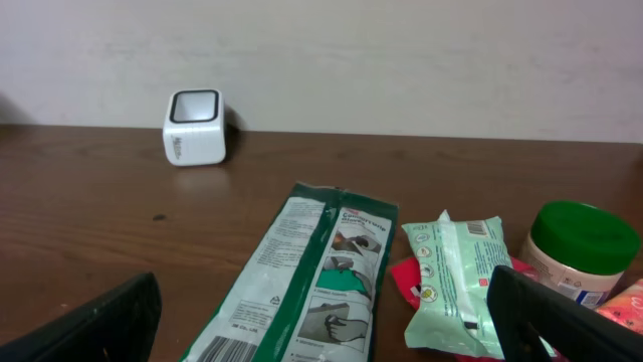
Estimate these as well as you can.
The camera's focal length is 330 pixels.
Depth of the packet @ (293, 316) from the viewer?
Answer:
~0.261 m
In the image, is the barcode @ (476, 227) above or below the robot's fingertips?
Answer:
Above
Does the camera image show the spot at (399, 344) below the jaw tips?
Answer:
Yes
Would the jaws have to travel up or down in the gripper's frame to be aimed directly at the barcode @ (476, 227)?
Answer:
Down
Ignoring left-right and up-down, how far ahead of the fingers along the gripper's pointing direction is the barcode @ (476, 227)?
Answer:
~0.154 m
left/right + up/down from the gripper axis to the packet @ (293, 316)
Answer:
Left 0.020 m; down 0.136 m
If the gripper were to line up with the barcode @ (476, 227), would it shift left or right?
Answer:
Right
